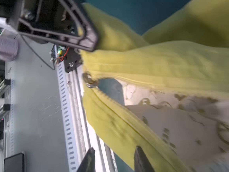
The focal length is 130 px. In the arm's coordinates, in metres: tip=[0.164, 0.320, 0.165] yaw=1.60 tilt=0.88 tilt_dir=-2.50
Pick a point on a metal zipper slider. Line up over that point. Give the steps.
Metal zipper slider: pixel (89, 81)
Spot straight below the gripper: (118, 150)
Gap right in the picture ≈ -0.024 m
Gap up in the picture ≈ 0.053 m
Picture right, in the arm's axes = (cos(yaw), sin(yaw)) = (cos(1.60), sin(1.60)) = (-0.029, 1.000)
Picture up, in the arm's axes = (-sin(yaw), cos(yaw)) = (-1.000, -0.029)
Move = gap right × picture right + gap up × picture up = -0.024 × (-0.029, 1.000) + 0.053 × (-1.000, -0.029) = (-0.052, -0.026) m
New position = tip + move = (0.164, 0.320) + (-0.052, -0.026) = (0.112, 0.294) m
Length of the move = √((-0.052)² + (-0.026)²) = 0.058 m
Lined up before moving (within 0.02 m)? 0.058 ≥ 0.02, so no
